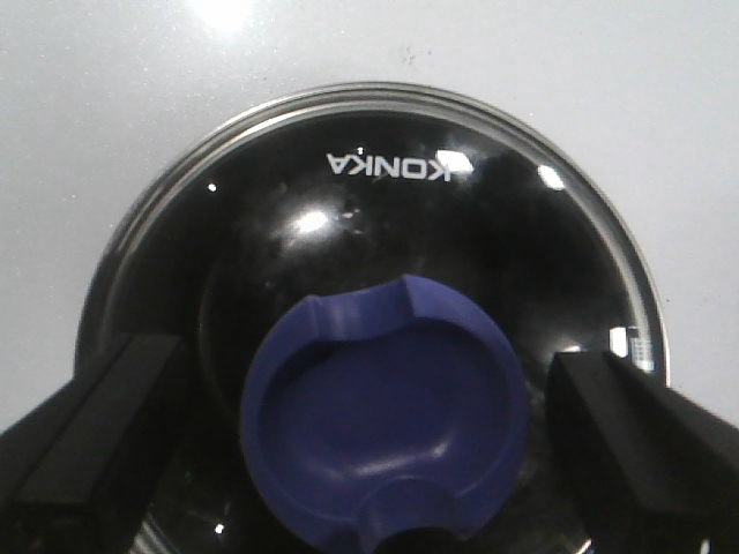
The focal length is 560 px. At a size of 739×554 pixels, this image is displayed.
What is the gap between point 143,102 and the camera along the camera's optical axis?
10.08 inches

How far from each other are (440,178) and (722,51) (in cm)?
18.5

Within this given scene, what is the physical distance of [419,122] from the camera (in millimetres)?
167

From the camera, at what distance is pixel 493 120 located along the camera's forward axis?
6.68 inches

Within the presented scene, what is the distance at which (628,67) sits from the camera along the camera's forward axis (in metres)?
0.262

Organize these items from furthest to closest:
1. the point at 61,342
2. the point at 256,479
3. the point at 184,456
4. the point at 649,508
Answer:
the point at 61,342 → the point at 184,456 → the point at 256,479 → the point at 649,508

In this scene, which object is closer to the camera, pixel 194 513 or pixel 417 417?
pixel 417 417

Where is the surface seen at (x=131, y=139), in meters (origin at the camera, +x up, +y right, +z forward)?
(0.050, -0.107, 0.256)

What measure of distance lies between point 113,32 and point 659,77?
24.9 cm

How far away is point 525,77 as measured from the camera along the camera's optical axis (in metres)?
0.260

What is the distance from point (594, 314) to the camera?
0.167m

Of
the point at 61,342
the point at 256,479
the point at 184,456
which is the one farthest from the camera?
the point at 61,342

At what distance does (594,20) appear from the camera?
0.262 m

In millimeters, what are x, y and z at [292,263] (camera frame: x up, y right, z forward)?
(-4, -23, 165)

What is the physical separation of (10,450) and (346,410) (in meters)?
0.063

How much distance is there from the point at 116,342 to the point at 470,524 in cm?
7.9

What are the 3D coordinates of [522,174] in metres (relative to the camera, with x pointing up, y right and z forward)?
(0.022, 0.045, 0.166)

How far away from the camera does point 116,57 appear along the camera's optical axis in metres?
0.256

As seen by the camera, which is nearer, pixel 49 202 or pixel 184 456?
pixel 184 456

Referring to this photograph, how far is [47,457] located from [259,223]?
9.7cm

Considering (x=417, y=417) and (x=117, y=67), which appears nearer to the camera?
(x=417, y=417)

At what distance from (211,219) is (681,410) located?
0.129m

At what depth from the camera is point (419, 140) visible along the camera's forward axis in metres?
0.167
